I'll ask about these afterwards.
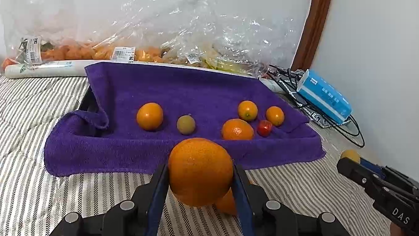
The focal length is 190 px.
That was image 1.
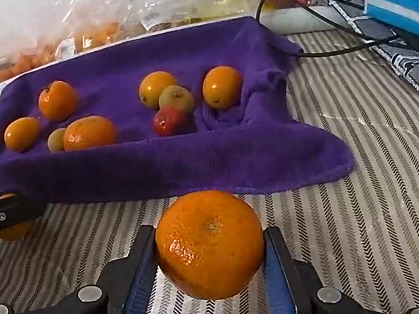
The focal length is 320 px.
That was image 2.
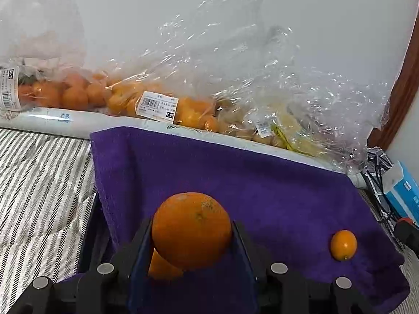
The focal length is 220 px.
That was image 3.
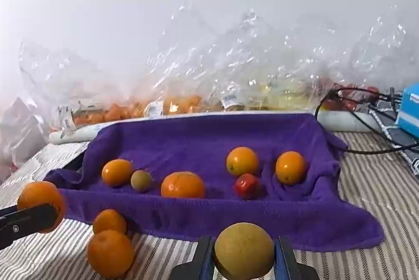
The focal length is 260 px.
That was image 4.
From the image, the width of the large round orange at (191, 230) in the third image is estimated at 1.6 in.
